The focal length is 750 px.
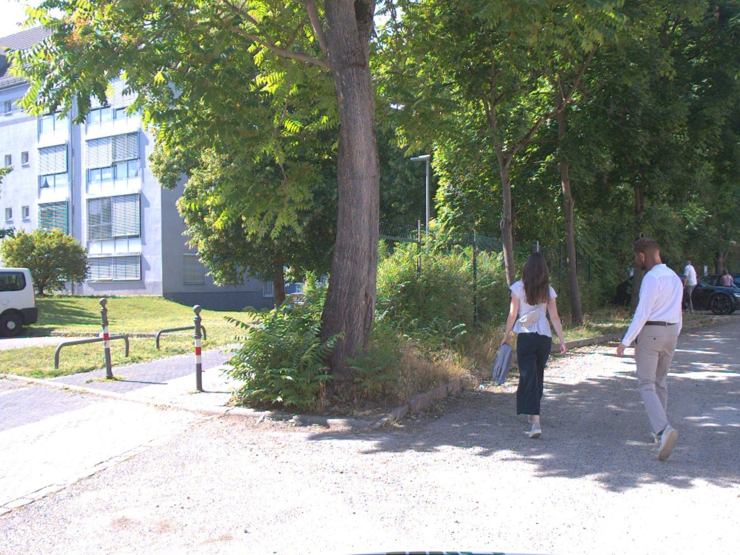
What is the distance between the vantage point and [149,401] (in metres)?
8.91

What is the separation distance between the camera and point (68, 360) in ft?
41.8

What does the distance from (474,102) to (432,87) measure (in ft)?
13.3

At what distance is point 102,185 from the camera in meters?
41.3

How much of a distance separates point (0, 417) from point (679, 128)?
47.6 ft

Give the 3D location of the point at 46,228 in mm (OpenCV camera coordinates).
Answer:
(-18893, -2712, 44586)

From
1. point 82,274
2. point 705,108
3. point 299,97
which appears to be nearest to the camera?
point 299,97

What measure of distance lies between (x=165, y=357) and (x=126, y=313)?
18295mm

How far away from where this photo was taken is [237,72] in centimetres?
804

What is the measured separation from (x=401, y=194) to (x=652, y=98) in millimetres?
8732

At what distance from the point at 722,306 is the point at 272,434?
77.9 ft

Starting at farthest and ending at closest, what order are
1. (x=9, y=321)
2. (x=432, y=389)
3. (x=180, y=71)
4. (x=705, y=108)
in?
(x=9, y=321)
(x=705, y=108)
(x=432, y=389)
(x=180, y=71)

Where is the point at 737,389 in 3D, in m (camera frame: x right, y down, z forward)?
(4.63, 1.35, 9.20)

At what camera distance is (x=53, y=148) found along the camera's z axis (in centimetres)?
4342

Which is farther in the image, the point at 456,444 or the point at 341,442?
the point at 341,442

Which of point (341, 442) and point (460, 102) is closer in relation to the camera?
point (341, 442)

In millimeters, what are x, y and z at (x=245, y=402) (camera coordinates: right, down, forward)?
(-1374, 1318, 8343)

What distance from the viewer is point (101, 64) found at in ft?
26.9

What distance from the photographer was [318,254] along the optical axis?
78.5 ft

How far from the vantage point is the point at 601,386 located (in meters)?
9.60

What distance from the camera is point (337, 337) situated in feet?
26.0

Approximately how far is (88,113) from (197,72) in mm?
2317

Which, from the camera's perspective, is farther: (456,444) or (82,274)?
(82,274)
